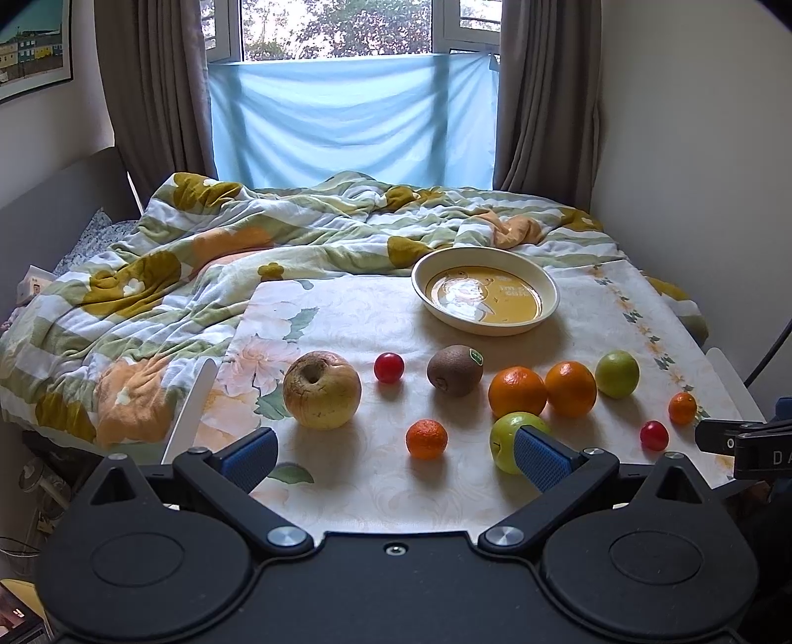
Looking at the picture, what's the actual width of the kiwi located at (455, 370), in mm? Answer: approx. 51 mm
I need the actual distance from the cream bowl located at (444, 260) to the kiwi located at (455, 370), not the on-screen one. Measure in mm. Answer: approx. 236 mm
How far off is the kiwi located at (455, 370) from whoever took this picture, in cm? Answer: approx. 34.3 cm
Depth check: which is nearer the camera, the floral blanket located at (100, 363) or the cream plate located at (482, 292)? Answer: the cream plate
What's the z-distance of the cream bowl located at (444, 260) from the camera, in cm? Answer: approx. 52.6 cm
